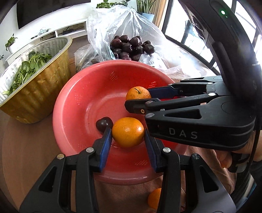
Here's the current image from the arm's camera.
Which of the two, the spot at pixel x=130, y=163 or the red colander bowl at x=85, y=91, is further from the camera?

red colander bowl at x=85, y=91

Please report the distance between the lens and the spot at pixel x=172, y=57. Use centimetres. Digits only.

22.3

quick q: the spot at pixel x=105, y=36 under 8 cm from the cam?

nope

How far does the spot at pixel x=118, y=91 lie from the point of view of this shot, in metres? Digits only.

0.200

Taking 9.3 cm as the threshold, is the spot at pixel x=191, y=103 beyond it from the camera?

nope

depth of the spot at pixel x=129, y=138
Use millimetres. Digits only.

104

